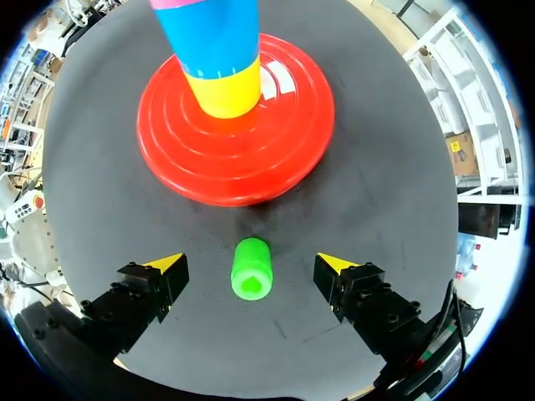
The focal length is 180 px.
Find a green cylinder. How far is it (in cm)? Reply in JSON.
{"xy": [250, 268], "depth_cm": 8.7}
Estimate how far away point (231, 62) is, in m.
0.067
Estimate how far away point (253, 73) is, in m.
0.086
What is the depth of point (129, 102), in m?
0.136
